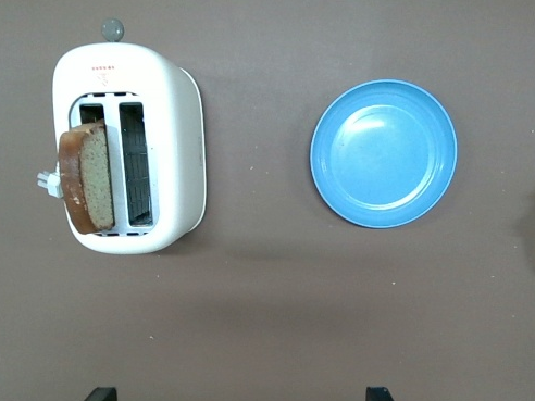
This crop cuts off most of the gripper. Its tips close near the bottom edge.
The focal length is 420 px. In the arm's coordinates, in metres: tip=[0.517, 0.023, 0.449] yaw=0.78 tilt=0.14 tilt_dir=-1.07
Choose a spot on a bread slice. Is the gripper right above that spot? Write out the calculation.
Bread slice: pixel (84, 155)
Going straight down, the gripper lands at: (274, 208)
Error right in the picture ~ -0.167 m
Error up in the picture ~ 0.088 m
Picture right, in the arm's axes = (cos(yaw), sin(yaw)) = (cos(0.78), sin(0.78)) = (0.711, 0.703)
Picture up, in the arm's axes = (-sin(yaw), cos(yaw)) = (-0.703, 0.711)
Move = error right * picture right + error up * picture up = -0.167 * (0.711, 0.703) + 0.088 * (-0.703, 0.711) = (-0.181, -0.055) m
Goal = tip + move = (0.517, 0.023) + (-0.181, -0.055) = (0.336, -0.032) m
Length of the move = sqrt((-0.181)**2 + (-0.055)**2) = 0.189 m
Lined up (within 0.02 m)? 0.189 >= 0.02, so no
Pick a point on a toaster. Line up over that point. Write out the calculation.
Toaster: pixel (120, 83)
Going straight down, the gripper lands at: (274, 208)
Error right in the picture ~ -0.149 m
Error up in the picture ~ 0.158 m
Picture right, in the arm's axes = (cos(yaw), sin(yaw)) = (cos(0.78), sin(0.78)) = (0.711, 0.703)
Picture up, in the arm's axes = (-sin(yaw), cos(yaw)) = (-0.703, 0.711)
Move = error right * picture right + error up * picture up = -0.149 * (0.711, 0.703) + 0.158 * (-0.703, 0.711) = (-0.217, 0.008) m
Goal = tip + move = (0.517, 0.023) + (-0.217, 0.008) = (0.300, 0.031) m
Length of the move = sqrt((-0.217)**2 + 0.008**2) = 0.217 m
Lined up before moving (within 0.02 m)? 0.217 >= 0.02, so no
